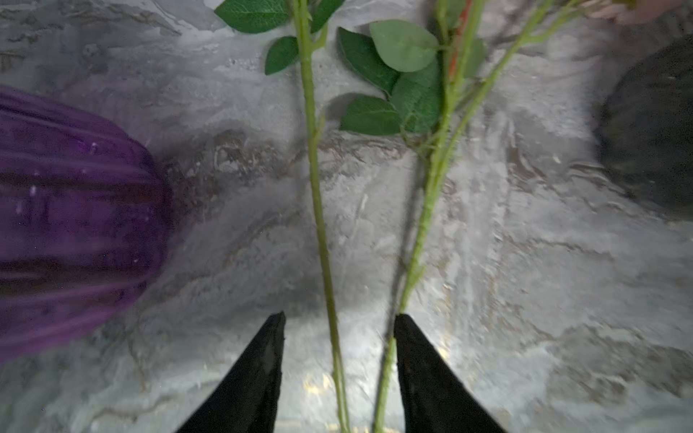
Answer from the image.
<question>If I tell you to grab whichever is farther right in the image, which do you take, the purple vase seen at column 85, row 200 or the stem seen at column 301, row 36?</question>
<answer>The stem</answer>
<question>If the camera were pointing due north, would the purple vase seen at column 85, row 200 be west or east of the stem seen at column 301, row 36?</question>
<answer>West</answer>
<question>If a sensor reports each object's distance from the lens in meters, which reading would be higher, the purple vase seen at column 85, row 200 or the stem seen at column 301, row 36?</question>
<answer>The stem</answer>
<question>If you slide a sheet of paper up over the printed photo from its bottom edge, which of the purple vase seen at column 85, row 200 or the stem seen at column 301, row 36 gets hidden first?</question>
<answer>The purple vase</answer>
